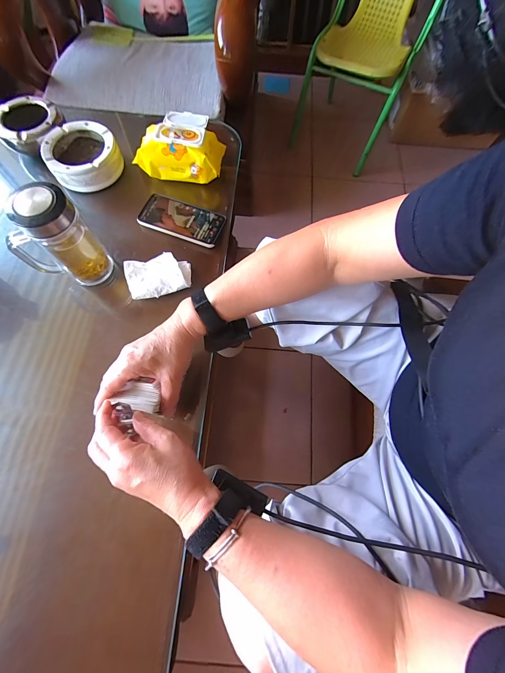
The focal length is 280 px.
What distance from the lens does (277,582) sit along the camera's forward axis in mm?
240

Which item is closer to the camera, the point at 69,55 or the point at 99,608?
the point at 99,608

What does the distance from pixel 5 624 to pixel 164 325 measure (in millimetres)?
414

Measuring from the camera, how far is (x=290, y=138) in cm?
124.4

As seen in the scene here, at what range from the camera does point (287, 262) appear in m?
0.332

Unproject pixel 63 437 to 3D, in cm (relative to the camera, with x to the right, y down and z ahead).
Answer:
(-28.9, 15.4, 42.9)

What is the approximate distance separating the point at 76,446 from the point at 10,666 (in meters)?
0.243

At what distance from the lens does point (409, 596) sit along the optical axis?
0.247 m

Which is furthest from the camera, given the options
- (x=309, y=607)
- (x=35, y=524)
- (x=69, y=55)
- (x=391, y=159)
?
(x=391, y=159)

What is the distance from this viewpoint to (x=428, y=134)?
117.2 cm

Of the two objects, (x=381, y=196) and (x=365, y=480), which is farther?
(x=381, y=196)

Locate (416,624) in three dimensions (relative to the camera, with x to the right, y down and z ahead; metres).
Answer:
(0.129, 0.227, 0.221)

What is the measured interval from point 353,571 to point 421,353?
0.916 feet

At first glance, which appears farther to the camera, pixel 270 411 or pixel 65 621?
pixel 270 411

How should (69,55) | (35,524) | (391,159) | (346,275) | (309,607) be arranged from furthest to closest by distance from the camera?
1. (391,159)
2. (69,55)
3. (35,524)
4. (346,275)
5. (309,607)

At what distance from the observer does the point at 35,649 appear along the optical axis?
335 mm

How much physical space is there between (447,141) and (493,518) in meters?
1.524

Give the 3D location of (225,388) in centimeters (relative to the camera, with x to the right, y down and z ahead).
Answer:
(-10.7, 20.2, 109.9)

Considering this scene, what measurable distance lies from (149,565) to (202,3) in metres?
1.484

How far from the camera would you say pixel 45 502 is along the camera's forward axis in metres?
0.398

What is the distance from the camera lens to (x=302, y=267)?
1.089ft

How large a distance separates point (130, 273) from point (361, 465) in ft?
1.650

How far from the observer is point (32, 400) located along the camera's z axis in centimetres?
44.0
